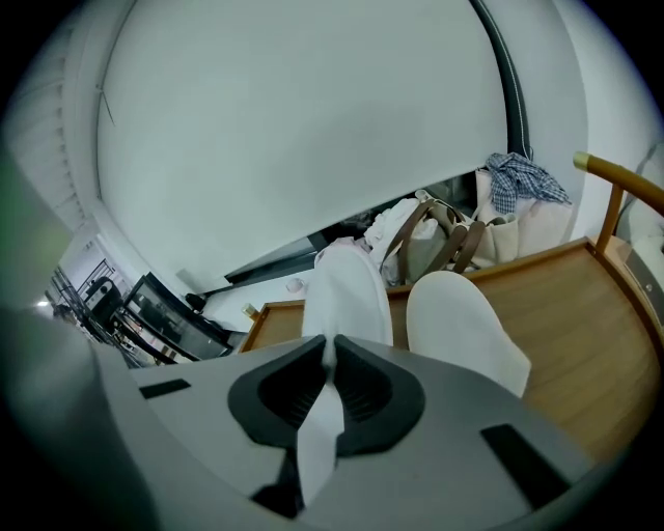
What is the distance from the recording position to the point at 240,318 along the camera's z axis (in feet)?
3.47

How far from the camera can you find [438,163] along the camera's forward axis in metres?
0.40

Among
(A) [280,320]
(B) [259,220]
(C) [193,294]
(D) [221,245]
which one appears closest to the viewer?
(A) [280,320]

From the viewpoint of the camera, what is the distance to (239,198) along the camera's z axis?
53.9 cm

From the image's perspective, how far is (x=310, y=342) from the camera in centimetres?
9.5

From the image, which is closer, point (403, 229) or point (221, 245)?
point (403, 229)

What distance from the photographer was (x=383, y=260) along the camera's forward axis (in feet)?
1.48

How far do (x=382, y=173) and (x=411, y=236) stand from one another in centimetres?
23.0

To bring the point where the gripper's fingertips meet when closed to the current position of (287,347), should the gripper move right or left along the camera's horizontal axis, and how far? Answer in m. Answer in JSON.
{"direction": "left", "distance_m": 0.020}

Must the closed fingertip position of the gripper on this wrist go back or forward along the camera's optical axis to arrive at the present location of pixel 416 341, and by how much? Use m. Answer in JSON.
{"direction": "forward", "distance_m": 0.049}

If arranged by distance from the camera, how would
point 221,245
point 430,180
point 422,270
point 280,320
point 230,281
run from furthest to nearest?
1. point 230,281
2. point 221,245
3. point 430,180
4. point 422,270
5. point 280,320

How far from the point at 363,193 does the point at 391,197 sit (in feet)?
0.33

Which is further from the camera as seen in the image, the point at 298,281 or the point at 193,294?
the point at 193,294

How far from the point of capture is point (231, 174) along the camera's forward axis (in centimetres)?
47.2

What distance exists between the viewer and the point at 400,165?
42.6 cm

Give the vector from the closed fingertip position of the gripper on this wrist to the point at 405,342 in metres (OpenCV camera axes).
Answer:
(0.092, 0.041, 0.060)

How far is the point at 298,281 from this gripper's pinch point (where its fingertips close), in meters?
0.57

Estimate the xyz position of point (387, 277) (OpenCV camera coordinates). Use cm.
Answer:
(16.8, 4.2, 47.4)

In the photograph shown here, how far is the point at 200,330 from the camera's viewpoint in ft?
3.54

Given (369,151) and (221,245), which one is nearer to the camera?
(369,151)

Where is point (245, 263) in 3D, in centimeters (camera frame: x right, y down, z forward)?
(-48.8, -0.1, 79.6)

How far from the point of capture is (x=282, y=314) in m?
0.30

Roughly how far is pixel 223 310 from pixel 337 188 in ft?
4.23

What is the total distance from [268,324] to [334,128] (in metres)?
0.54

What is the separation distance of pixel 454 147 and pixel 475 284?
0.48 metres

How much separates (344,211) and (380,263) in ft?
0.79

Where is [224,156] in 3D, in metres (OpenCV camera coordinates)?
(-0.387, -0.383, 0.423)
